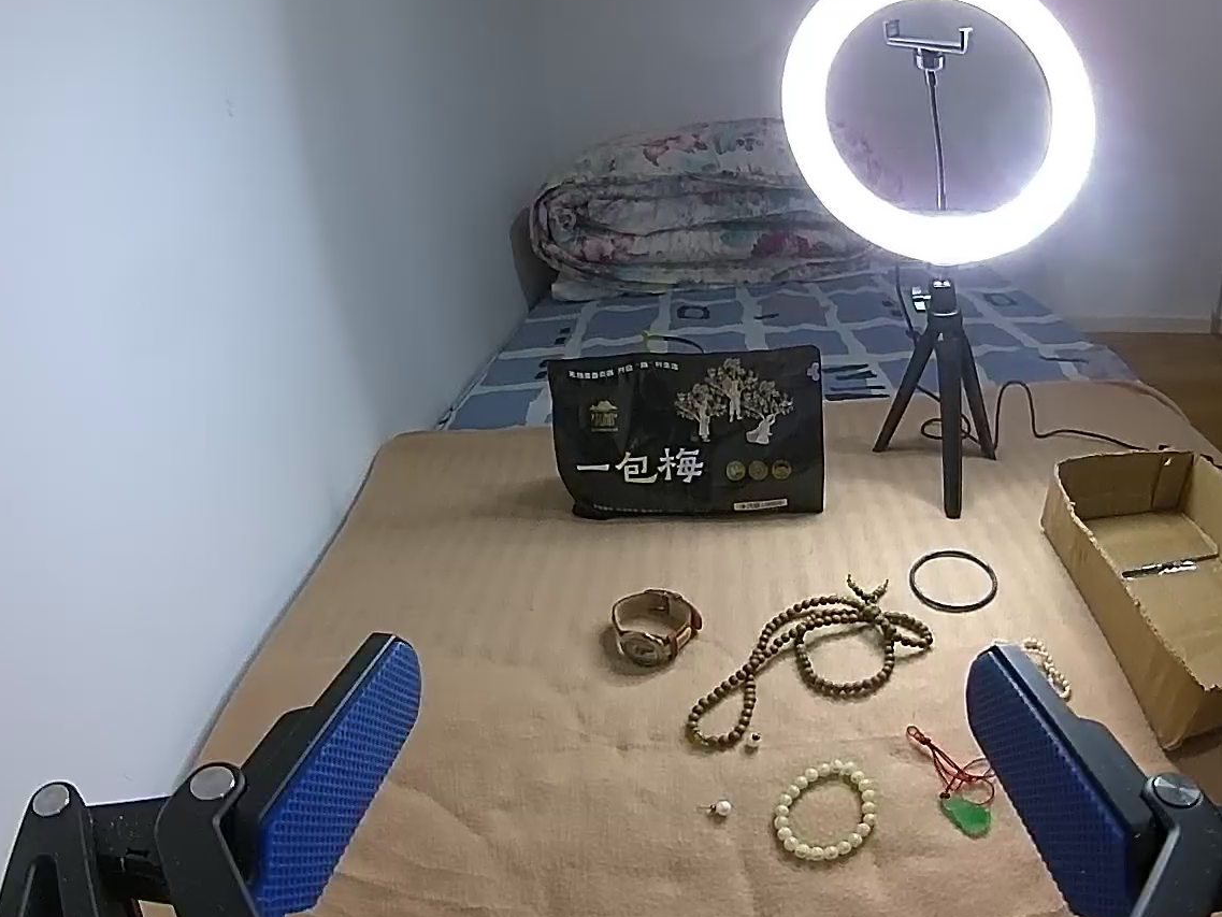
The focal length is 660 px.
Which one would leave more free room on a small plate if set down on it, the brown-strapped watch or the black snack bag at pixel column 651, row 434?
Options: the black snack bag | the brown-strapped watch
the brown-strapped watch
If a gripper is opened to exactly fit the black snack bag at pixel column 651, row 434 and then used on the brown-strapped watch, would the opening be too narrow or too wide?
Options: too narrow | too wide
too wide
